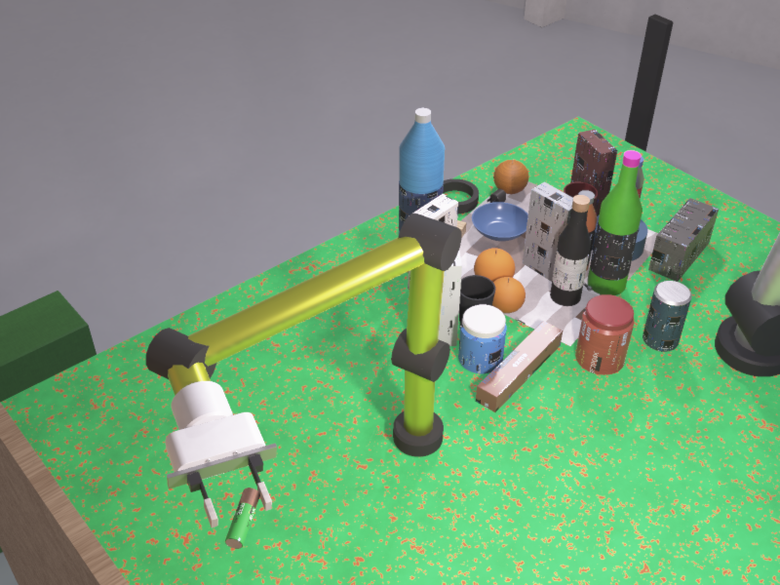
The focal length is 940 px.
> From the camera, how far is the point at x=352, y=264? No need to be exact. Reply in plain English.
1.3 m from the camera.
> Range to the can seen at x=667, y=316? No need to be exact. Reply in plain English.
Estimated at 1.7 m.
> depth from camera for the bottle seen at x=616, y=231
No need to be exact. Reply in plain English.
About 1.7 m.
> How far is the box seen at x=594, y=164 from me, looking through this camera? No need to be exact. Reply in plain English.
Approximately 1.9 m.
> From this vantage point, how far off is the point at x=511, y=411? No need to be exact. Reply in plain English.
I'd say 1.6 m.
